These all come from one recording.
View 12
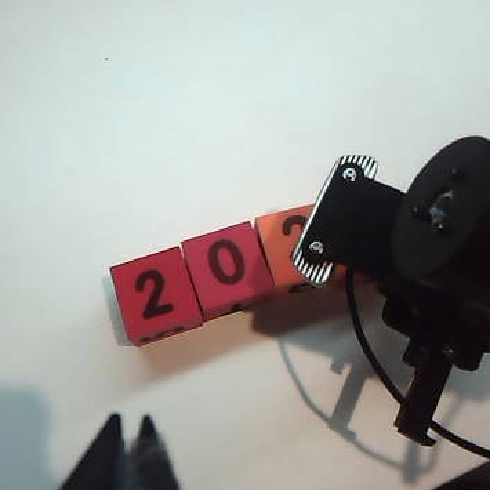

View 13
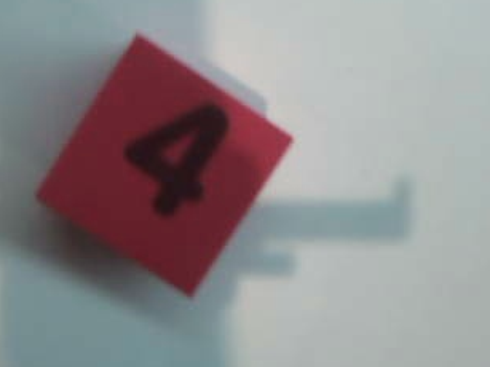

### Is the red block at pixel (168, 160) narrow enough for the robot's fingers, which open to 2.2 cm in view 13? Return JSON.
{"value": false}

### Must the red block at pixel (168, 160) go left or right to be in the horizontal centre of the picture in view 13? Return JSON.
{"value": "right"}

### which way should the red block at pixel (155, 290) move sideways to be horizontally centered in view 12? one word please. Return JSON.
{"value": "right"}

